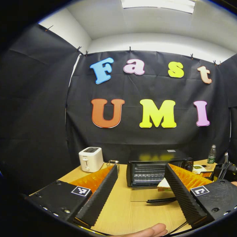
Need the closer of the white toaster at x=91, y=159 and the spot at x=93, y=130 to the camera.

white toaster at x=91, y=159

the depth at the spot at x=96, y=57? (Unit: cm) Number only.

97.6

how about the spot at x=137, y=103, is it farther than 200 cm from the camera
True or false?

false

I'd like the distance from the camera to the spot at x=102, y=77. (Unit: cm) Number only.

96.1

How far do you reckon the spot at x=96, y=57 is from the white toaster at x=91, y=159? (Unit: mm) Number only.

1118

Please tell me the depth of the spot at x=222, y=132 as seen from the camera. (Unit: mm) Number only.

679

